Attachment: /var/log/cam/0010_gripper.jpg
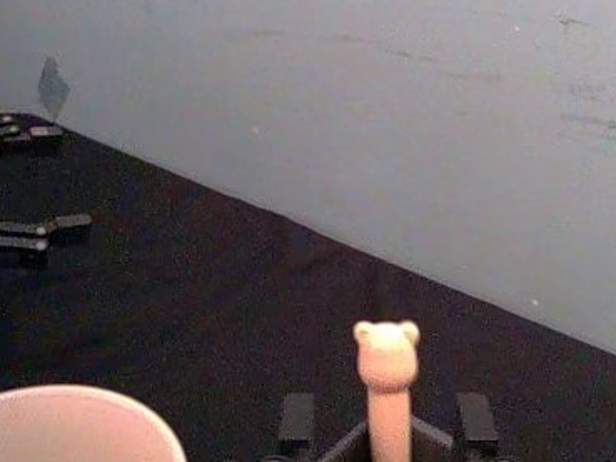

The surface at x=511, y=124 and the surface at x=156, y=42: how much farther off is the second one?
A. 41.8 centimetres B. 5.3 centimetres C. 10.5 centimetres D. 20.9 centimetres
D. 20.9 centimetres
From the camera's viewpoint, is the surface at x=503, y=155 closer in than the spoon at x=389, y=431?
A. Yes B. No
B. No
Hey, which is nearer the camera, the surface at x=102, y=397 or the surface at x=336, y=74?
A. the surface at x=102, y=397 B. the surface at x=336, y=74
A. the surface at x=102, y=397
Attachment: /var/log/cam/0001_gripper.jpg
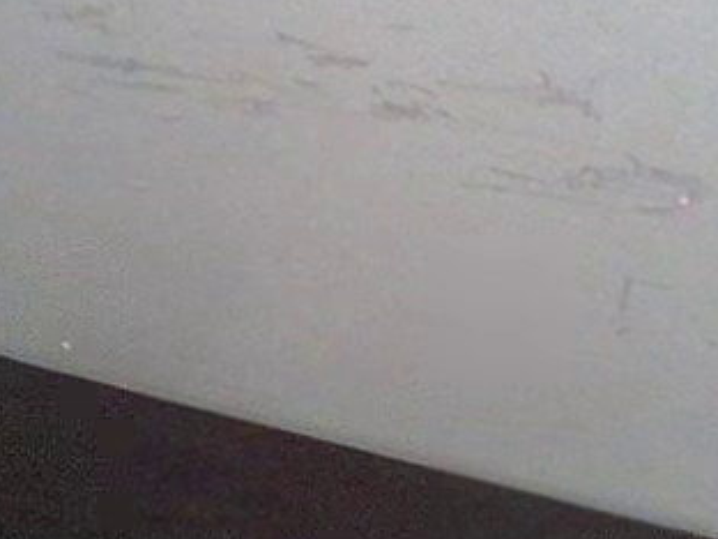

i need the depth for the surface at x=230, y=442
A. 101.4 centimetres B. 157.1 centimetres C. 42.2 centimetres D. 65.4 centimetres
C. 42.2 centimetres
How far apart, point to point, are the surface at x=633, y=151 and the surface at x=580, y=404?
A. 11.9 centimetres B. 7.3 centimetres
A. 11.9 centimetres
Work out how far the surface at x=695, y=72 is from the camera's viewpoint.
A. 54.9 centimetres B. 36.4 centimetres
B. 36.4 centimetres
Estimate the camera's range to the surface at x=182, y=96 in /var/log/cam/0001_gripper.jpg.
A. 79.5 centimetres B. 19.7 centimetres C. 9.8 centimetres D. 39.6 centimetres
D. 39.6 centimetres
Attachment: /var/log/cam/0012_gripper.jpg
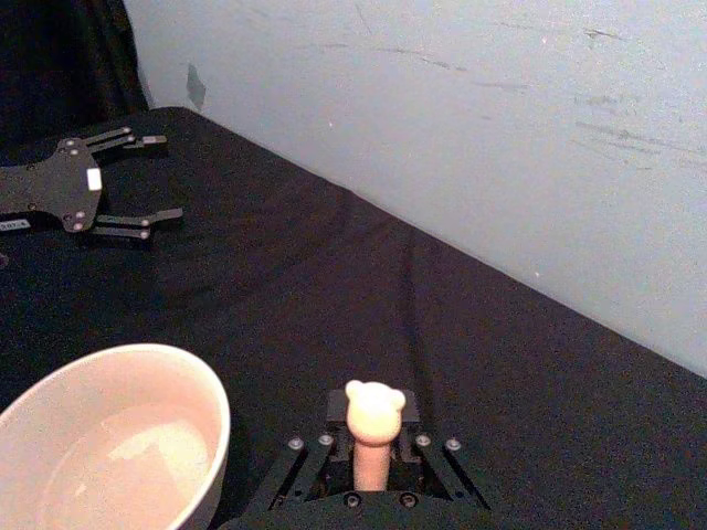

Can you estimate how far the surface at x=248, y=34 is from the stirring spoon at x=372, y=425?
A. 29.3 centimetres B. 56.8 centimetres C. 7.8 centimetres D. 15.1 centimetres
B. 56.8 centimetres
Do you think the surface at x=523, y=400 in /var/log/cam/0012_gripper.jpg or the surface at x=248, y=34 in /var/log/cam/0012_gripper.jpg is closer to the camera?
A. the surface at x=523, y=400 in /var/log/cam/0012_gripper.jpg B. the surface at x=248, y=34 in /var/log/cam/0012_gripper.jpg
A. the surface at x=523, y=400 in /var/log/cam/0012_gripper.jpg
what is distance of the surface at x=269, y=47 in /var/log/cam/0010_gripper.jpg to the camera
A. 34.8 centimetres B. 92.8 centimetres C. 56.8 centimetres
C. 56.8 centimetres
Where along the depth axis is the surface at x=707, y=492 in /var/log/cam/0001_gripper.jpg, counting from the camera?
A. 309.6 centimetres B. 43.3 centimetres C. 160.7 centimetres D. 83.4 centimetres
B. 43.3 centimetres
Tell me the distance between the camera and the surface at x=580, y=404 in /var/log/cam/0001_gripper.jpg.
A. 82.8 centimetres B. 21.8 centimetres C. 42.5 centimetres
C. 42.5 centimetres
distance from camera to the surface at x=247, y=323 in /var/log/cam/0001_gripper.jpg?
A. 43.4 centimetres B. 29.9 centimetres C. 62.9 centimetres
A. 43.4 centimetres
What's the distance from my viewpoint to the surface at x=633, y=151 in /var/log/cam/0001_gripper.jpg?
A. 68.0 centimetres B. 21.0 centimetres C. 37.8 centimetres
C. 37.8 centimetres
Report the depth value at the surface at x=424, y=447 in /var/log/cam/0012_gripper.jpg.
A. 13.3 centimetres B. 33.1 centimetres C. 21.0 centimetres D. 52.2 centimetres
A. 13.3 centimetres
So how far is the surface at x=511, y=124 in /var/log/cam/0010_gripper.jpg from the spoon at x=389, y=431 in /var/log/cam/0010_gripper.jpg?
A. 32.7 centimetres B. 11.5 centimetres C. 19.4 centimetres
A. 32.7 centimetres
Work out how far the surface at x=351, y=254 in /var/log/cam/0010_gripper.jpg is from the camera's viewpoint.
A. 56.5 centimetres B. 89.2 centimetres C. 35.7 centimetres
A. 56.5 centimetres
